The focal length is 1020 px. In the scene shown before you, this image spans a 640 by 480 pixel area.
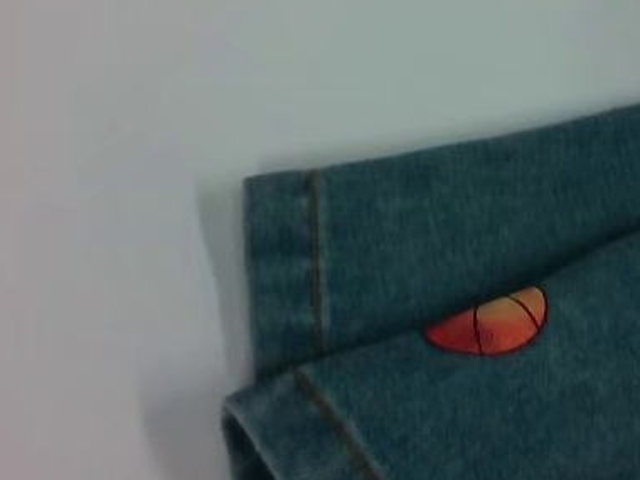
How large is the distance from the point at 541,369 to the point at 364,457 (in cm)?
4.3

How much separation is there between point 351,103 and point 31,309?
0.300 feet

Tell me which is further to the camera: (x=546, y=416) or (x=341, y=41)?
(x=341, y=41)

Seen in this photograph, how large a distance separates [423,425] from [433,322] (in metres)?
0.03

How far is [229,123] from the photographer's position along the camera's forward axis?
25.9 cm

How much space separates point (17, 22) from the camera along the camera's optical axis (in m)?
0.27

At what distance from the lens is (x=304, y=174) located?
24.9 centimetres

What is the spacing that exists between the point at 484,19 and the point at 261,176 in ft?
0.25

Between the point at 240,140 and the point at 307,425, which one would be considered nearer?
the point at 307,425

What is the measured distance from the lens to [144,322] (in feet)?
0.79

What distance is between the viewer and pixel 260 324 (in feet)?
0.78

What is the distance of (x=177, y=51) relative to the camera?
0.27 metres

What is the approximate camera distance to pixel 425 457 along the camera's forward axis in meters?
0.21

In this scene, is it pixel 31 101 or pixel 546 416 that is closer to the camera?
pixel 546 416

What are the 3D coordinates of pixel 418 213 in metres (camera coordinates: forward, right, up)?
(0.247, 0.024, 0.007)

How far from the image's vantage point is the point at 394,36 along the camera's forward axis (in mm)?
269

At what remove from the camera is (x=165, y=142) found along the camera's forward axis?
25.6cm

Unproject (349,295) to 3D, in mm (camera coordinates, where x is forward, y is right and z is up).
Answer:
(239, 7, -13)

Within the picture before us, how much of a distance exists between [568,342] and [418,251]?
0.04 meters

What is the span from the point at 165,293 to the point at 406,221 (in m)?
0.06

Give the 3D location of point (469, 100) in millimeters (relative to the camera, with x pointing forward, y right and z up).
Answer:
(263, 39, 36)
